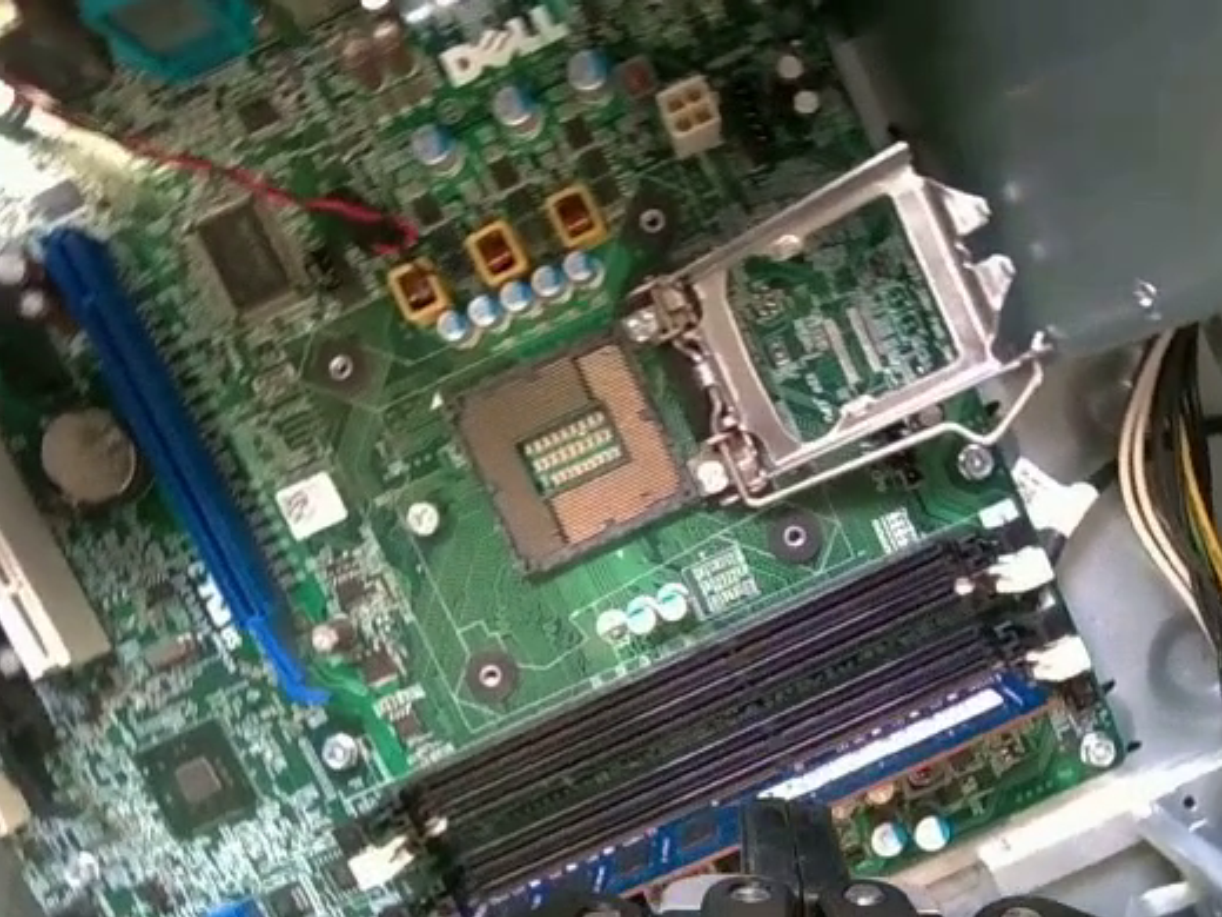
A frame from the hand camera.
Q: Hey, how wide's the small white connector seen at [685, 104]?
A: 1.1cm
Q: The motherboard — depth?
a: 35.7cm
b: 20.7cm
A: b
